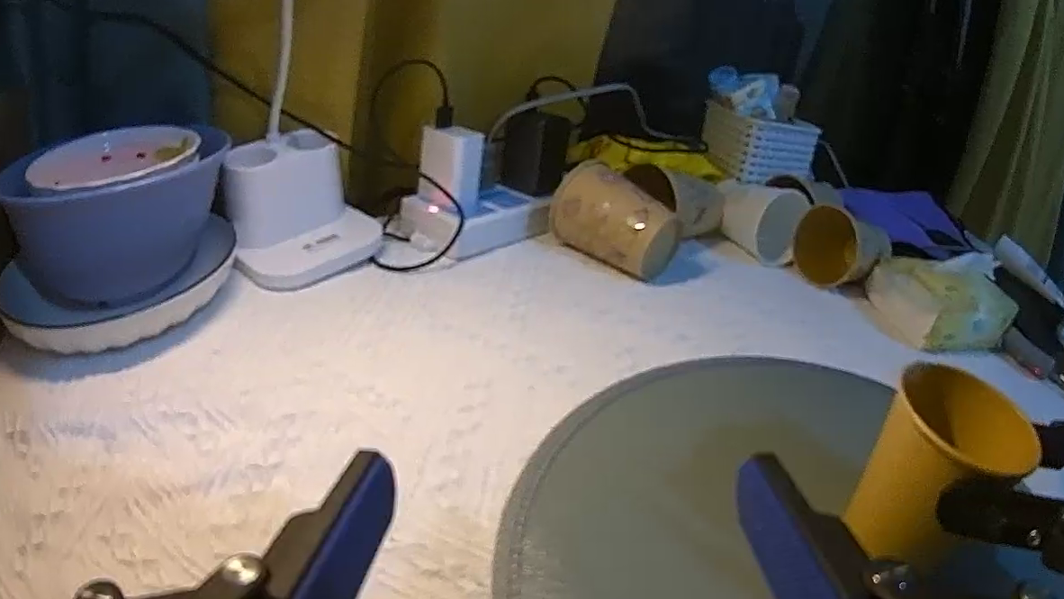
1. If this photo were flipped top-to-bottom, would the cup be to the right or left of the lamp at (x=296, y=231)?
right
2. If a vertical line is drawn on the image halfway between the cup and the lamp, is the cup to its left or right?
right
